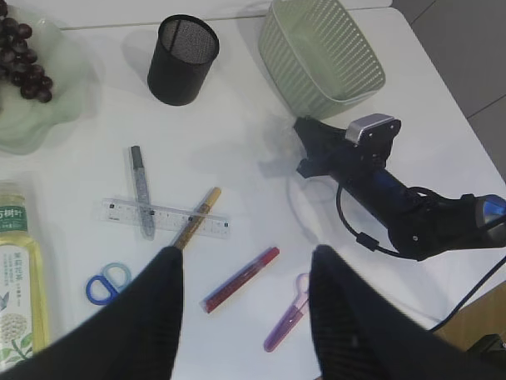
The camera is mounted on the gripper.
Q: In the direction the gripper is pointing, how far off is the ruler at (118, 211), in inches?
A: Depth-wise, along the approach, the ruler at (118, 211) lies in front of the fingers by 14.1in.
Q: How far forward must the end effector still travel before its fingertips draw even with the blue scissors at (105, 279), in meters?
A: Along the gripper's pointing direction, the blue scissors at (105, 279) lies ahead of the fingertips by 0.299m.
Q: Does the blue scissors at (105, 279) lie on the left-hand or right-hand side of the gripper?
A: To bring the tool in line with the blue scissors at (105, 279), nudge it left.
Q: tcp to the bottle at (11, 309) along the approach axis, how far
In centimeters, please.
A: The axial distance from the jaws to the bottle at (11, 309) is 21.2cm.
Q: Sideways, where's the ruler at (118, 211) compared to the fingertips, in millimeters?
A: The horizontal offset in the image from the tool tip to the ruler at (118, 211) is 158mm left.
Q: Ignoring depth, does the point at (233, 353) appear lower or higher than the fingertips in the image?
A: In the image, the point at (233, 353) appears lower than the fingertips.
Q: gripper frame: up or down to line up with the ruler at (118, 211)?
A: In gripper coordinates, the vertical direction toward the ruler at (118, 211) is down.
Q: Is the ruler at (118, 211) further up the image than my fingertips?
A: Yes.
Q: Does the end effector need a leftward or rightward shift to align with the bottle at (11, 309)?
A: Relative to my fingers, the bottle at (11, 309) is on my left.
